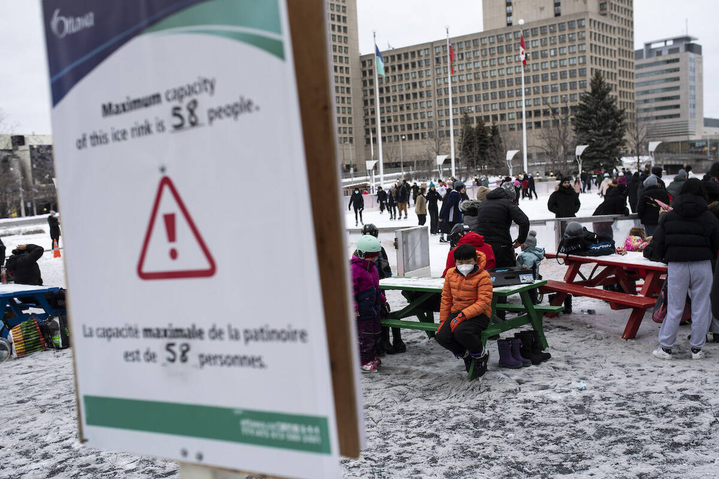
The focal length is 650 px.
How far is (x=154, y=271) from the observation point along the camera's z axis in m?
1.50

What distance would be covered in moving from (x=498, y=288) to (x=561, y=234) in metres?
5.09

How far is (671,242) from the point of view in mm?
6129

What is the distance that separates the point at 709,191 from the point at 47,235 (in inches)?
1311

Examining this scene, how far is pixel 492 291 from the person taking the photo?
19.8 ft

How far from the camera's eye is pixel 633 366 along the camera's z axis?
20.3 feet

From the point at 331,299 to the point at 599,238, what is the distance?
801cm

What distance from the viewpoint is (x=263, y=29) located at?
132cm

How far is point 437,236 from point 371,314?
47.0 ft

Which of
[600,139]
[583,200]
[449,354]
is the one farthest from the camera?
[600,139]

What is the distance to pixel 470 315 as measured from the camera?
233 inches

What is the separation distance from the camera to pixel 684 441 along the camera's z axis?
4.38 m

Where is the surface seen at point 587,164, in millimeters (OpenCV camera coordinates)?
(23361, -7644, 66312)

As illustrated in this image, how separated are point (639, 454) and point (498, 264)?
409 centimetres

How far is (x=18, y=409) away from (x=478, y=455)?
14.5ft

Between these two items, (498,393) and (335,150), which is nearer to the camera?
(335,150)

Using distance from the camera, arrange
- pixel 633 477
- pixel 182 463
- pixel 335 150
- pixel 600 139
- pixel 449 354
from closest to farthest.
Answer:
pixel 335 150 < pixel 182 463 < pixel 633 477 < pixel 449 354 < pixel 600 139

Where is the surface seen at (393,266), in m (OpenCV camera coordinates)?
(0.69, 0.55, 13.25)

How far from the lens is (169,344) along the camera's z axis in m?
1.51

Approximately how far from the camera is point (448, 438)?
15.6 feet

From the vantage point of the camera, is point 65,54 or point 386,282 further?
point 386,282

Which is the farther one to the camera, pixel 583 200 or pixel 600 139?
pixel 600 139

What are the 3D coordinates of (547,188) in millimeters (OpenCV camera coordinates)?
(12175, -3271, 41812)
